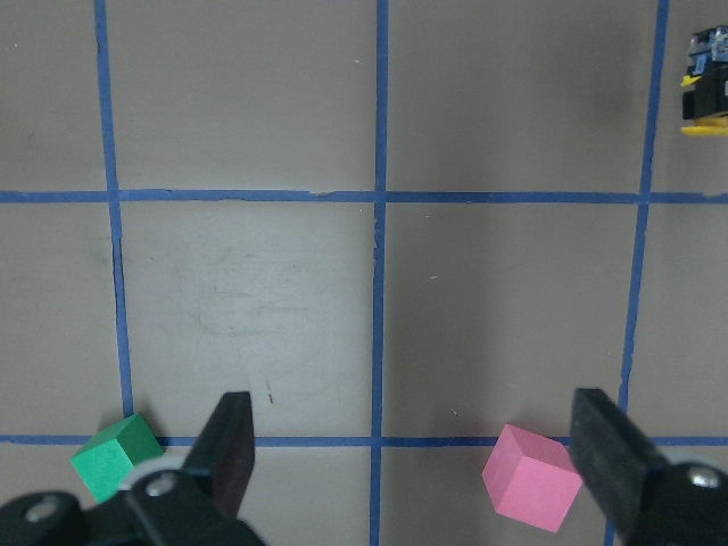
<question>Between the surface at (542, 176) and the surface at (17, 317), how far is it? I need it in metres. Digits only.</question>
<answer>0.498</answer>
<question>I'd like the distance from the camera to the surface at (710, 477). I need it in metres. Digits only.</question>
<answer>0.096</answer>
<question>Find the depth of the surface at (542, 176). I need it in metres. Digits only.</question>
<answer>0.476</answer>
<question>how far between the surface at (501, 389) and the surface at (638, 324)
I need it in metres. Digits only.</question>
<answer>0.143</answer>
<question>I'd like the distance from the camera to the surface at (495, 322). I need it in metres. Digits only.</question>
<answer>0.499</answer>
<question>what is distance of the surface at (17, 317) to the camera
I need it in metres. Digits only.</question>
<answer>0.493</answer>
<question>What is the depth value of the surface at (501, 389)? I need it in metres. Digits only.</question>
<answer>0.511</answer>
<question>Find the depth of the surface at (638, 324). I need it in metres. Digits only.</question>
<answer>0.502</answer>
